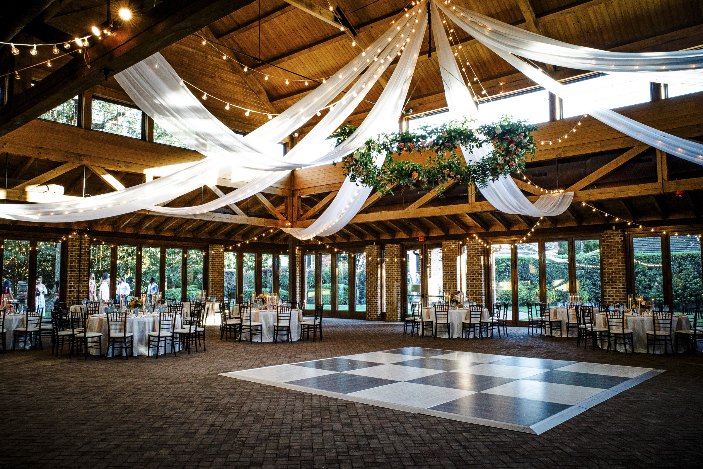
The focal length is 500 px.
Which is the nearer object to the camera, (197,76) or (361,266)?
(197,76)

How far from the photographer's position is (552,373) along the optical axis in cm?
698

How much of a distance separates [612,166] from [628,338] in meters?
3.33

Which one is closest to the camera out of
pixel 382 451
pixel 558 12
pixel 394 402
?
pixel 382 451

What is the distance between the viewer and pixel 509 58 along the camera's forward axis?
6.46 metres

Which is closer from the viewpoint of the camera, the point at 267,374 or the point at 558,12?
the point at 267,374

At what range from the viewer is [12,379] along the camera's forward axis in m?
6.57

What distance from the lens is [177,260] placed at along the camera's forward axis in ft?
55.5

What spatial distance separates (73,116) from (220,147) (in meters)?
7.73

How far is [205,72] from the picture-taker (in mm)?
13312

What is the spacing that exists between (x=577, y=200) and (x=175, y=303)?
9188 mm

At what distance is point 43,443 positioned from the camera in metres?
4.01

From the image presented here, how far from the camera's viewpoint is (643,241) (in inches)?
500

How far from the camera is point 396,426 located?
15.0 feet

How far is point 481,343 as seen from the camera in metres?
10.6

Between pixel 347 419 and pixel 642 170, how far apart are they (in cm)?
950

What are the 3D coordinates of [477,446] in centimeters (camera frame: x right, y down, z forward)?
(102, 171, 400)

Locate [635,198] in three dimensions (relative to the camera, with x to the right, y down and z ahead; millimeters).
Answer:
(6842, -858, 11953)

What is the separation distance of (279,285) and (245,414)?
48.7 ft

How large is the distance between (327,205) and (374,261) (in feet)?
12.9

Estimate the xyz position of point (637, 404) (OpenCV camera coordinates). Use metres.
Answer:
(3.06, 1.81, 5.30)

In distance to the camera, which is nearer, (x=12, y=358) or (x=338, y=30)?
(x=12, y=358)

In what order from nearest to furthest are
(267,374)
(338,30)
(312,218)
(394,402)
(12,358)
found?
1. (394,402)
2. (267,374)
3. (12,358)
4. (338,30)
5. (312,218)
